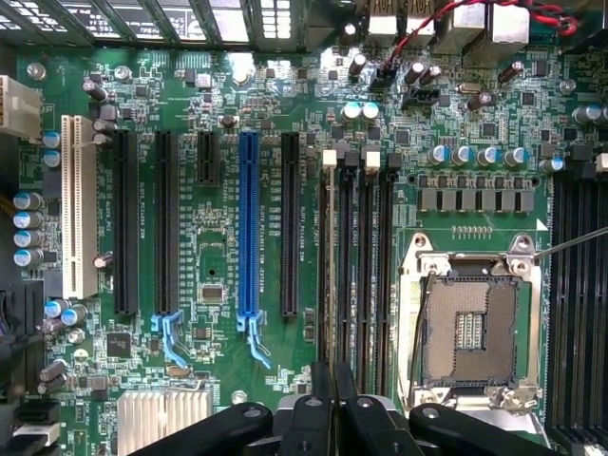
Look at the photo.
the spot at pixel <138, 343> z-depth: 7.5 in
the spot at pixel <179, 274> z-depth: 7.5 in
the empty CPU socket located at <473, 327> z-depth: 7.8 in
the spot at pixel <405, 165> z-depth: 7.7 in
